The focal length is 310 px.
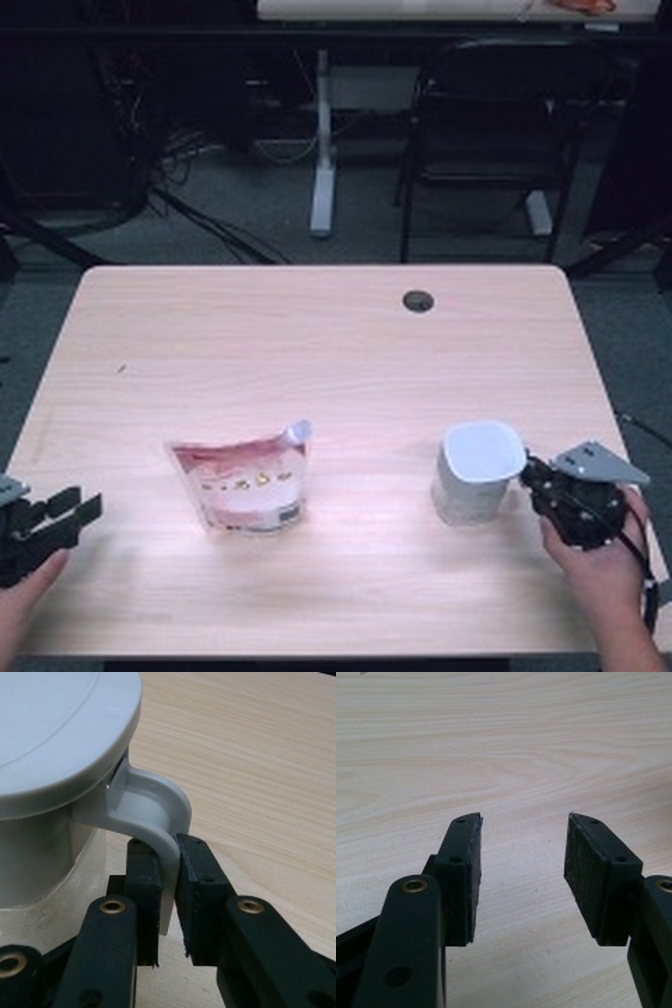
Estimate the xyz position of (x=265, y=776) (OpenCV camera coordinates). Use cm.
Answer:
(7.8, -5.2, 25.6)

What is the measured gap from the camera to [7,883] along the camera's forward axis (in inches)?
3.48

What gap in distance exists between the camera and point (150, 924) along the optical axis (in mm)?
78

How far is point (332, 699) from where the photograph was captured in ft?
1.19

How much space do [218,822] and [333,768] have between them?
134 millimetres

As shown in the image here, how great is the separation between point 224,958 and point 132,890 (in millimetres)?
28

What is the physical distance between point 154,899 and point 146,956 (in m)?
0.02

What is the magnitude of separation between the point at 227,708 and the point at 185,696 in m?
0.05

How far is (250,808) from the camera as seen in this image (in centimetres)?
22.9

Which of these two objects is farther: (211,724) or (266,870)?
(211,724)

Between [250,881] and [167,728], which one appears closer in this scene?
[250,881]

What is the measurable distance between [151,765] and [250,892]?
4.89 inches

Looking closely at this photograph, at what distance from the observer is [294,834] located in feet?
0.72

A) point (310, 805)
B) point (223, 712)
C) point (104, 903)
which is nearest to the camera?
point (104, 903)

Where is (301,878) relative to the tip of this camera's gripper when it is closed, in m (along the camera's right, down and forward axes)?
(0.084, 0.017, 0.084)

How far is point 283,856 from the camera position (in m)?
0.21

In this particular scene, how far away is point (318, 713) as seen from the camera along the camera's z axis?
33.8 centimetres

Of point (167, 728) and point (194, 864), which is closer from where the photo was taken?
point (194, 864)

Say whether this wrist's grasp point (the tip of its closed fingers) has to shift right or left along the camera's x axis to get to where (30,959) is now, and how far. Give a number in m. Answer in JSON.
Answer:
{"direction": "left", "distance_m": 0.024}

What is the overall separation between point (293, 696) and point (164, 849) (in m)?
0.34

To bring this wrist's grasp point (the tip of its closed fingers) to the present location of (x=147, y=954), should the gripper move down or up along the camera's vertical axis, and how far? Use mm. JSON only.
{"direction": "down", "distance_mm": 23}

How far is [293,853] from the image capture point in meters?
0.21

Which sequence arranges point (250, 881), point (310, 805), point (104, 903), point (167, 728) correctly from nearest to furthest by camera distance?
point (104, 903) < point (250, 881) < point (310, 805) < point (167, 728)

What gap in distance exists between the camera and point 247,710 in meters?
0.32

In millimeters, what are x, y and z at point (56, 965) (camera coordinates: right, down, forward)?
(-24, 27, 63)

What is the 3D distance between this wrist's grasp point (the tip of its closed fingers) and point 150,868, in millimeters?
29

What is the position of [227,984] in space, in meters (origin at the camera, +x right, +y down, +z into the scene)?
(0.014, 0.034, 0.072)
